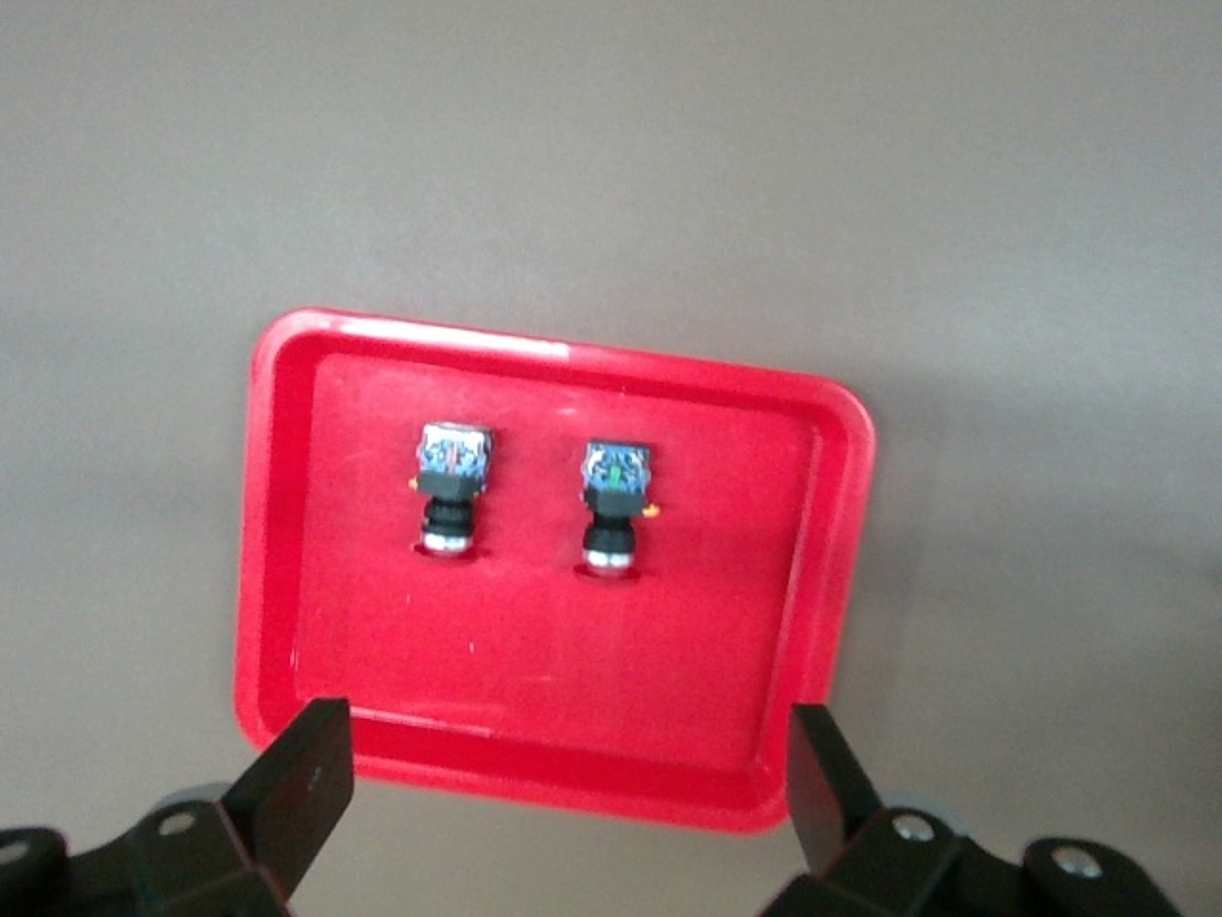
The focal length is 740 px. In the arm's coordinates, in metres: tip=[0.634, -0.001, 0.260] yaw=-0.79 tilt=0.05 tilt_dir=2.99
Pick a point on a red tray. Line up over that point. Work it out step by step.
Red tray: pixel (510, 677)
Going straight down, the gripper lands at: (615, 531)
Error right in the picture ~ -0.066 m
Error up in the picture ~ -0.095 m
Picture right, in the arm's axes = (cos(yaw), sin(yaw)) = (cos(-0.79), sin(-0.79)) = (0.704, -0.710)
Picture up, in the arm's axes = (-sin(yaw), cos(yaw)) = (0.710, 0.704)
Move = error right * picture right + error up * picture up = -0.066 * (0.704, -0.710) + (-0.095) * (0.710, 0.704) = (-0.114, -0.020) m
Target = tip + move = (0.634, -0.001) + (-0.114, -0.020) = (0.520, -0.021) m
Distance to move = sqrt((-0.114)**2 + (-0.020)**2) = 0.116 m
Already lined up (within 0.02 m)? 0.116 >= 0.02, so no
